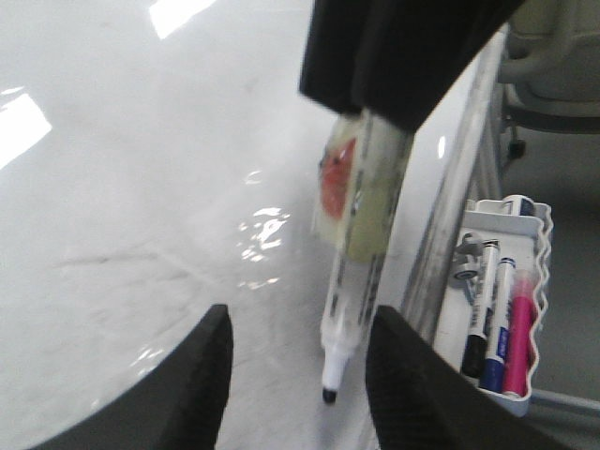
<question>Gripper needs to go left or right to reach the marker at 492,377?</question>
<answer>Right.</answer>
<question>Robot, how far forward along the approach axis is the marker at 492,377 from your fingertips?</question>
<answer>201 millimeters.</answer>
